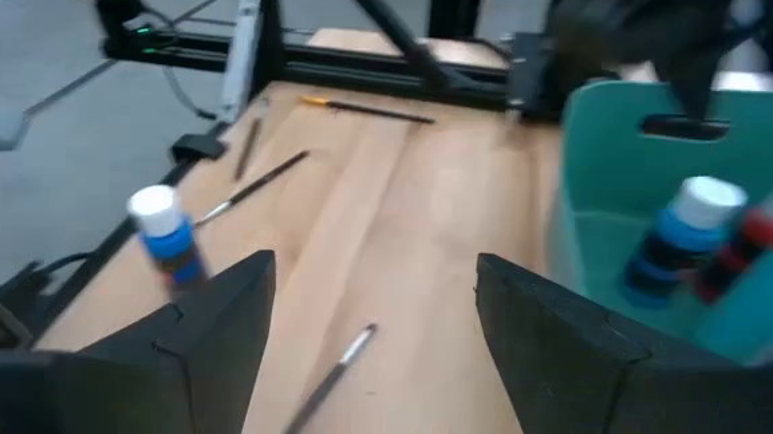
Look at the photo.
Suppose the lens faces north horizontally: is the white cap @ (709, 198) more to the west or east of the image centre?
east
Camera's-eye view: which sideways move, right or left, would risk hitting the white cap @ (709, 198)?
right
